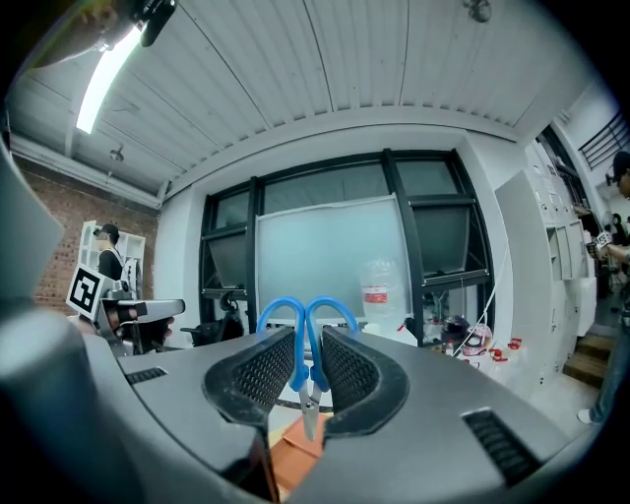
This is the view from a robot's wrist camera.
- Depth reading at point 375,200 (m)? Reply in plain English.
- Point 375,200 is at a depth of 1.4 m.
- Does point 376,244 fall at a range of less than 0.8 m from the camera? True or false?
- False.
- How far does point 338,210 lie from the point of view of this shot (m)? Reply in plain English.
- Point 338,210 is at a depth of 1.5 m.
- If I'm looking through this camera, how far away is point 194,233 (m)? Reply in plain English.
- The depth of point 194,233 is 1.8 m.
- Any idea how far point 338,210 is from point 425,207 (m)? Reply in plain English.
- The Euclidean distance from point 338,210 to point 425,207 measures 0.9 m.
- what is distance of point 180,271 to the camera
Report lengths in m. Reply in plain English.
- Point 180,271 lies at roughly 1.6 m from the camera.
